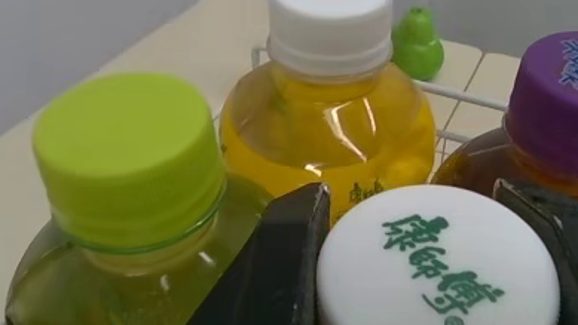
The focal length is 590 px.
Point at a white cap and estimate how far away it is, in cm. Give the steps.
Pixel: (329, 15)
Opposite edges: (269, 18), (391, 18)
Size in pixels = 391 - 269 = 122 px
Actual size ≈ 3.0 cm
Distance from the camera = focal length · actual size / size in pixels = 590 · 3.0 / 122 = 14.5 cm
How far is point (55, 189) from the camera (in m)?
0.101
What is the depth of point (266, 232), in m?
0.078
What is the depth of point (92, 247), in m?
0.108
